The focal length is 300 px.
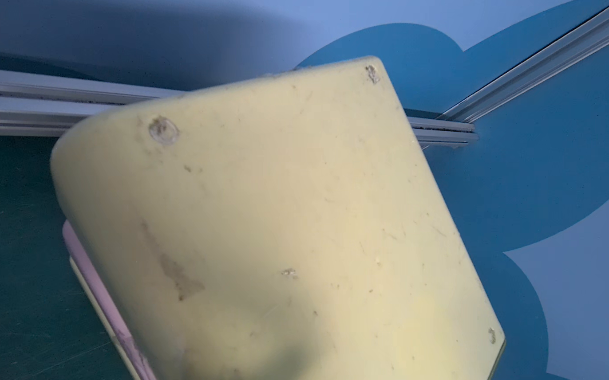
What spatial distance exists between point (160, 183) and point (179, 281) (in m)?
0.032

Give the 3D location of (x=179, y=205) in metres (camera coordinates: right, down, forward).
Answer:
(-0.044, 0.005, 0.100)

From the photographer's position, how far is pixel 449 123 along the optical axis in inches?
23.38

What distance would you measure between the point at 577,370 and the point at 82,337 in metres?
0.766

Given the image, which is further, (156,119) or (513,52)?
(513,52)

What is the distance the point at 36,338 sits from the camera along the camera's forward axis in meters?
0.213

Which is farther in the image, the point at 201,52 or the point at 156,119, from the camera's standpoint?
the point at 201,52

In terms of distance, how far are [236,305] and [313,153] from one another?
7.6 centimetres

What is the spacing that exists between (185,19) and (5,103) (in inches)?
5.74

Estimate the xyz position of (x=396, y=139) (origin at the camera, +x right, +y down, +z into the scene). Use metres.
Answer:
(0.056, -0.028, 0.196)

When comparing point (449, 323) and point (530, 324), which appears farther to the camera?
point (530, 324)

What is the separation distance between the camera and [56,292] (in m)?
0.231

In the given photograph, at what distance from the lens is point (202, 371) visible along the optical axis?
0.090 m

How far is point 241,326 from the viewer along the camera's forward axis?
10.1 cm

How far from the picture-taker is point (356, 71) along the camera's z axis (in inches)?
7.43

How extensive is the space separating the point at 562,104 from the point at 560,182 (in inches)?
4.74

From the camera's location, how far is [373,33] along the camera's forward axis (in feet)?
1.172

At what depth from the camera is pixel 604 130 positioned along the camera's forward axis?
51.4 centimetres

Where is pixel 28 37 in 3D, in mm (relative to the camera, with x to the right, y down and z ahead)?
(-213, -110, 220)

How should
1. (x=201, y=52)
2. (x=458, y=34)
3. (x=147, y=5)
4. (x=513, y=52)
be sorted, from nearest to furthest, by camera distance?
(x=147, y=5)
(x=201, y=52)
(x=458, y=34)
(x=513, y=52)

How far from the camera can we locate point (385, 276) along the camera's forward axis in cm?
15.6

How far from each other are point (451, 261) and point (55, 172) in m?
0.213

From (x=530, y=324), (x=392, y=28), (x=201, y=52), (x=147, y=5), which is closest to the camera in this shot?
(x=147, y=5)
